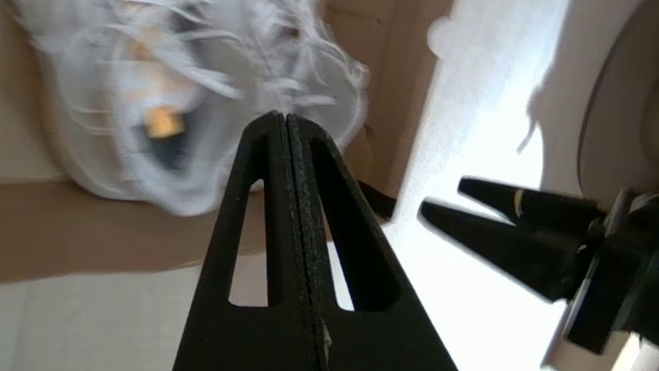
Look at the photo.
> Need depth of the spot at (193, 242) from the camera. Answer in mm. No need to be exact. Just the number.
376
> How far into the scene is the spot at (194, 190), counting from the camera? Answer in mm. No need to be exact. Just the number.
352
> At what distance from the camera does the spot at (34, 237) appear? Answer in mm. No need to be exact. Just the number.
312
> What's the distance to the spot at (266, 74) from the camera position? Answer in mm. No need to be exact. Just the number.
354
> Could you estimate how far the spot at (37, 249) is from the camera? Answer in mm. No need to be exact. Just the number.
302
